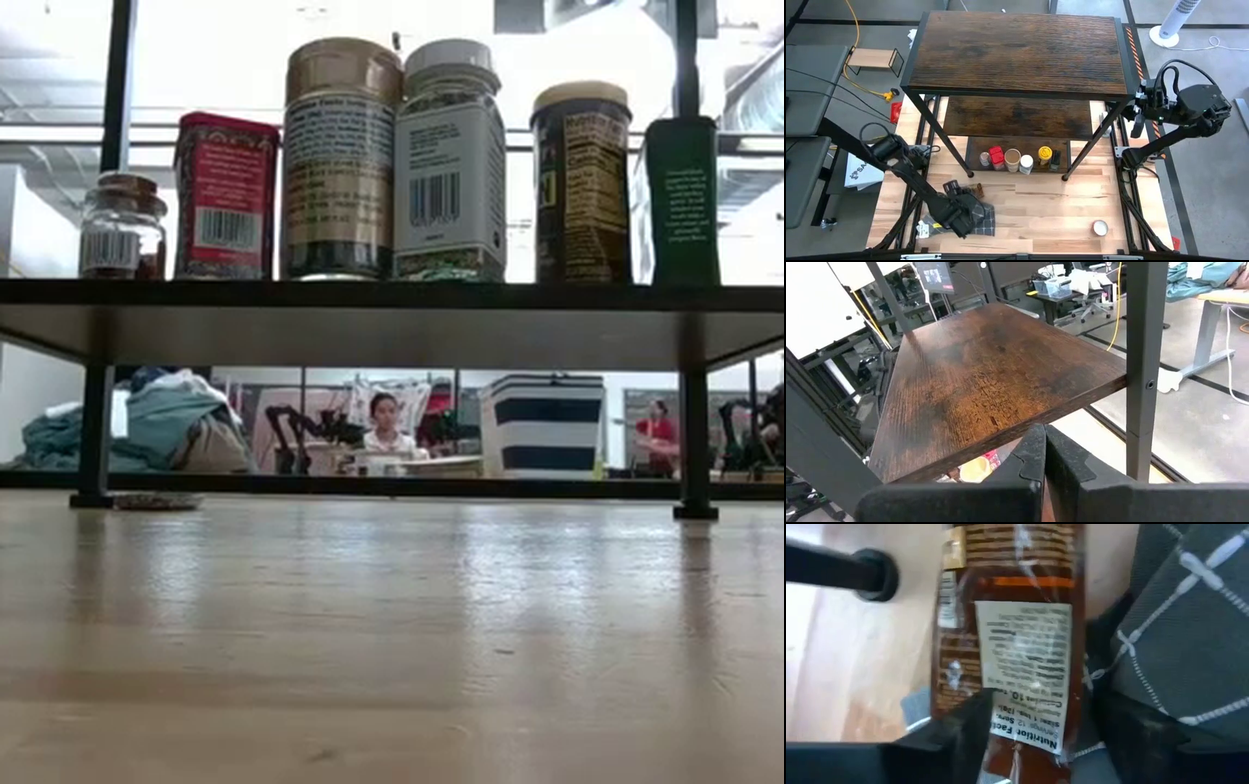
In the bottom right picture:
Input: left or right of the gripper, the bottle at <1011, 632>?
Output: left
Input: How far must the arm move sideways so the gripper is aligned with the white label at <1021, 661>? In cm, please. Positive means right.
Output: -0.9
